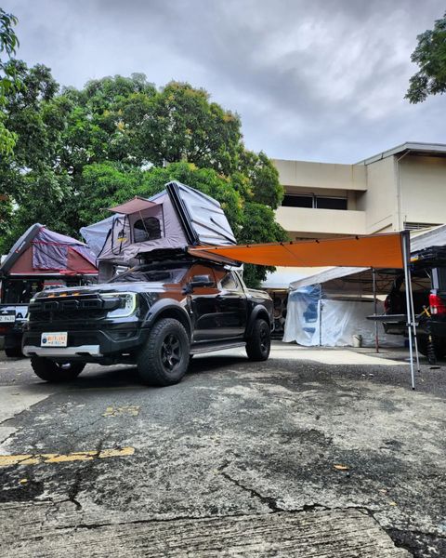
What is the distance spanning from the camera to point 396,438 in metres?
3.32

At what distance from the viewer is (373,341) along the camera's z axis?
44.9 ft

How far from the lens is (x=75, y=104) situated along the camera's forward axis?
20.0 m

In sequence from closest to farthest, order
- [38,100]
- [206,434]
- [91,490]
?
[91,490] < [206,434] < [38,100]

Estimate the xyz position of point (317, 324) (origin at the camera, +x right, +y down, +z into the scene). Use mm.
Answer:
(3123, 1492, 14062)

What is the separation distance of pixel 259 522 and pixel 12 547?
1123 millimetres

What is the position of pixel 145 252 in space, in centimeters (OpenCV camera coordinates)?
(-131, -45, 714)

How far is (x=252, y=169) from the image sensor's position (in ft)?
61.1

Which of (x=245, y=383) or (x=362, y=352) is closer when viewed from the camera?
(x=245, y=383)

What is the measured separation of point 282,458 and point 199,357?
5.76 meters

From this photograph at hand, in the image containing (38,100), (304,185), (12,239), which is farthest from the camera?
(304,185)

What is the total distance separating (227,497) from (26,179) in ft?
37.6

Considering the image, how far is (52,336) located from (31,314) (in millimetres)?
623

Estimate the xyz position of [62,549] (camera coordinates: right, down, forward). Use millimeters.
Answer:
(-701, 1180, 1857)

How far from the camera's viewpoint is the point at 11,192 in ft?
37.8

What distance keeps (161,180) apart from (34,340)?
32.2 feet

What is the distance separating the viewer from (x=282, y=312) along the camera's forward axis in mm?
19484

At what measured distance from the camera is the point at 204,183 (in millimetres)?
14320

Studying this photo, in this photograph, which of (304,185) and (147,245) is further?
(304,185)

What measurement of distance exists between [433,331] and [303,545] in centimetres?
638

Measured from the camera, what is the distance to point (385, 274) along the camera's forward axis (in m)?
13.4

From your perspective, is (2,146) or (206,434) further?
(2,146)

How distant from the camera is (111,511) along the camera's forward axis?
216 cm
